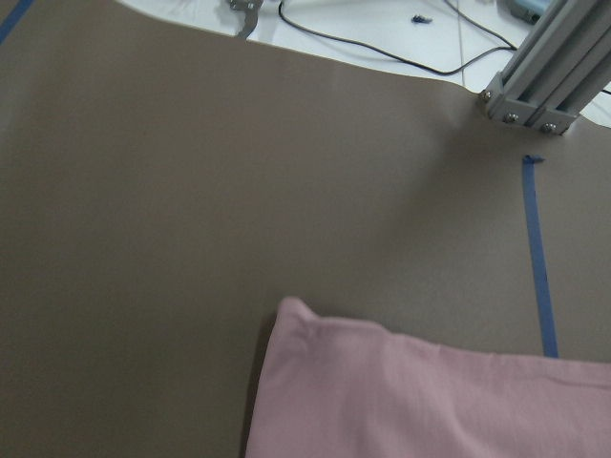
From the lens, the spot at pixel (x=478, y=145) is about 347 millimeters away.
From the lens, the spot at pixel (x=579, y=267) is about 308 millimeters away.
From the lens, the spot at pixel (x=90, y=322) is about 234 millimeters away.
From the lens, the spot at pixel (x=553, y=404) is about 257 millimeters away.
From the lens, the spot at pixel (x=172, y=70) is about 328 millimeters away.
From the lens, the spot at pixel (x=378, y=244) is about 288 millimeters away.
